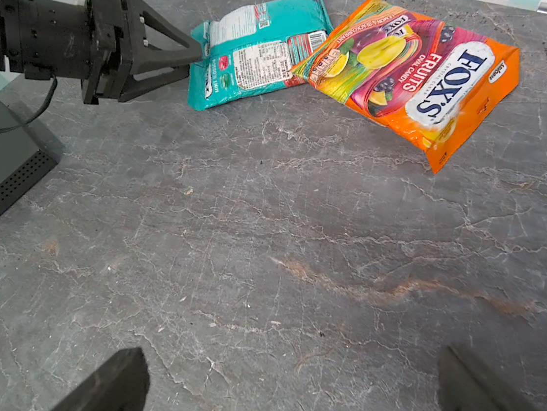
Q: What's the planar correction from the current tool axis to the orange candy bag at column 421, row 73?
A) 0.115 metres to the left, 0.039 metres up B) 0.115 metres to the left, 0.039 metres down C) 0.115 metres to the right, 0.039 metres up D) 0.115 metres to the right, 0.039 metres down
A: C
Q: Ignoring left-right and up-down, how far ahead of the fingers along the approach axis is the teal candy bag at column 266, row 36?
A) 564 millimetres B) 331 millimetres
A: B
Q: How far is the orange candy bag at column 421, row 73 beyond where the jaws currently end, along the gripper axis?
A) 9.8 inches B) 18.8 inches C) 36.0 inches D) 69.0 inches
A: A
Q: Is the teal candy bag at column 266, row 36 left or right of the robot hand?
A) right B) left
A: B
